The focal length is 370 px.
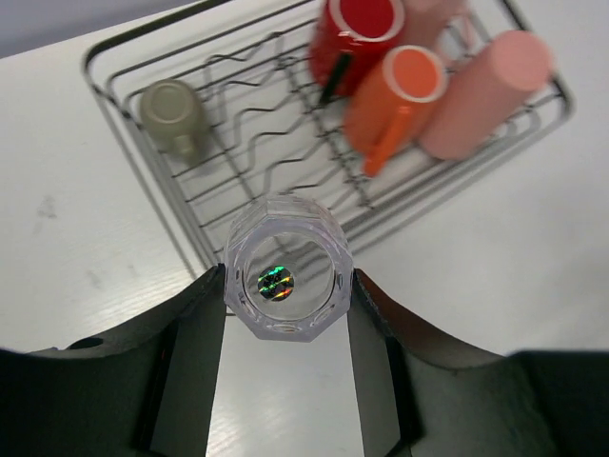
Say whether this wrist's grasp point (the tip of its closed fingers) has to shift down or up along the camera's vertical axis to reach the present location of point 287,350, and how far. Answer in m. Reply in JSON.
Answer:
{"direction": "down", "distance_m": 0.110}

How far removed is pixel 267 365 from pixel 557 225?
40.5 cm

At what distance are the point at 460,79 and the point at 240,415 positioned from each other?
15.66 inches

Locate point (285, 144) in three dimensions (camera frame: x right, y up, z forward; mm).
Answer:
(-20, 101, 434)

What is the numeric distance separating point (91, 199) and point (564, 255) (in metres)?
0.568

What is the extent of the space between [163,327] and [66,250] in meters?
0.359

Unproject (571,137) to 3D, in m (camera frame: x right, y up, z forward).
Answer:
(0.368, 0.128, 0.505)

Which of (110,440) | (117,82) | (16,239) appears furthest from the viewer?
(117,82)

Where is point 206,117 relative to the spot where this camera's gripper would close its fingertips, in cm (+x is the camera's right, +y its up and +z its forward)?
(-9.2, 13.2, 22.4)

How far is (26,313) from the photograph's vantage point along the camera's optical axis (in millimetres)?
362

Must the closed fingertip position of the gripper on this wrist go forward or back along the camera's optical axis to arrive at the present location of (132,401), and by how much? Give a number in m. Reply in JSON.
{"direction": "back", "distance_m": 0.082}

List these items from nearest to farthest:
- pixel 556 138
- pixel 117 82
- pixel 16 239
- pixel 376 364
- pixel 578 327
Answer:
1. pixel 376 364
2. pixel 16 239
3. pixel 117 82
4. pixel 578 327
5. pixel 556 138

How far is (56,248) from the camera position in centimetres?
37.6

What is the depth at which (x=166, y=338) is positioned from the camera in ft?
0.271

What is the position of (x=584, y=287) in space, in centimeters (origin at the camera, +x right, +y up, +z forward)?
(36.0, -7.2, 47.1)

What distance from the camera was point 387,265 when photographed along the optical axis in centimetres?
43.2

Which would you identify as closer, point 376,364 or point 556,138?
point 376,364

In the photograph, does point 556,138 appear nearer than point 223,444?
No

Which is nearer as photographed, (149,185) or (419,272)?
(149,185)

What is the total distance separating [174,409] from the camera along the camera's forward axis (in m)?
0.088

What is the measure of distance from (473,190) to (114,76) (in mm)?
444

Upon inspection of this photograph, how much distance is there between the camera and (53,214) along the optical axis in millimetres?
380

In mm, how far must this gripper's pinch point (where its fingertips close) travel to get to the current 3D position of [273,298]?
12

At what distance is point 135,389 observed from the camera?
68mm

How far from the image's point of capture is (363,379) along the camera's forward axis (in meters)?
0.112

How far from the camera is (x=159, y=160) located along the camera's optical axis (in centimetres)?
40.6

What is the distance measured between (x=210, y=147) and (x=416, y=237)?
26.0 cm
